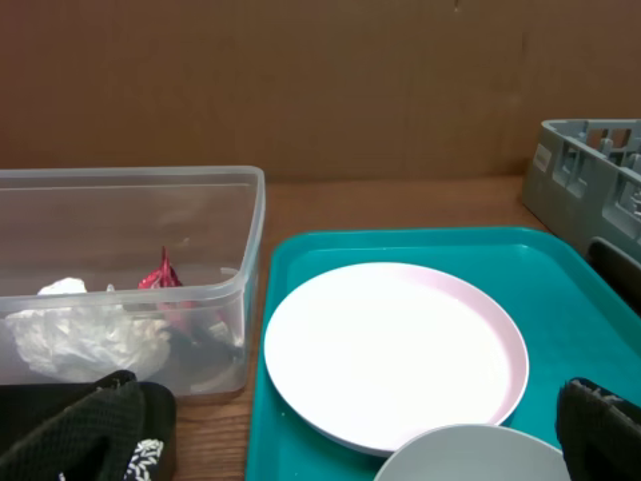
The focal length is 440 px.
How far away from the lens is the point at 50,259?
1.360 ft

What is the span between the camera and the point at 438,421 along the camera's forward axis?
266mm

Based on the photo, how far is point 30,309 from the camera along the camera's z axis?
0.773ft

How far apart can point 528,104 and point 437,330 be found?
399 mm

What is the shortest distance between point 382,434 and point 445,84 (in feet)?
1.480

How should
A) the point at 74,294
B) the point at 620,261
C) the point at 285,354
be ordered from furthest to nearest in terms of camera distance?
the point at 620,261, the point at 285,354, the point at 74,294

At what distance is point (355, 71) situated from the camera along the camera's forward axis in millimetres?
538

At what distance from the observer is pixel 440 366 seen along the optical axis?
30.5 centimetres

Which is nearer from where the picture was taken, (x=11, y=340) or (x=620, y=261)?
(x=11, y=340)

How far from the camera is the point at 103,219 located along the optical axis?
0.400m

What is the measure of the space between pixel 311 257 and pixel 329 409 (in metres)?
0.185

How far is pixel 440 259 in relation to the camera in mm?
428

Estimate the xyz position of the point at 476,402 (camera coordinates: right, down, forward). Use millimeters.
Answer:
(102, 106, 276)

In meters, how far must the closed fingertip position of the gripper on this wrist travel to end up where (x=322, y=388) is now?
0.204

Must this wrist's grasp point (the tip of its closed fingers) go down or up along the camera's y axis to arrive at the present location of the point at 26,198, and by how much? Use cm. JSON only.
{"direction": "up", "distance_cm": 7.0}

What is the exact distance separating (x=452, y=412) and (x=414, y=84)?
16.48 inches

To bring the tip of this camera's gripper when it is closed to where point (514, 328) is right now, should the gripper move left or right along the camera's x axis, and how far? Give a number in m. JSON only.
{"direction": "right", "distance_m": 0.138}

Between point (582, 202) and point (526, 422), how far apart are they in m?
0.271

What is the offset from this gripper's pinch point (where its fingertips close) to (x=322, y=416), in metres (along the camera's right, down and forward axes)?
(-0.005, 0.074, 0.172)

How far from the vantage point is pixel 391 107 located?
0.563m

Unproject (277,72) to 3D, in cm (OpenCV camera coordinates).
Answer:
(-5.2, -20.5, 53.7)

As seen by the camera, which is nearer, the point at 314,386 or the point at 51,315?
the point at 51,315

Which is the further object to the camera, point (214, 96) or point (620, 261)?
point (214, 96)

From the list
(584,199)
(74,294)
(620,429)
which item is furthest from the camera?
(584,199)

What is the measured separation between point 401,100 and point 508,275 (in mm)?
276

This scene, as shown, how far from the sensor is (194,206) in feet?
1.293

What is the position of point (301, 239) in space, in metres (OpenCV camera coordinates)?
(-0.019, -0.001, 0.439)
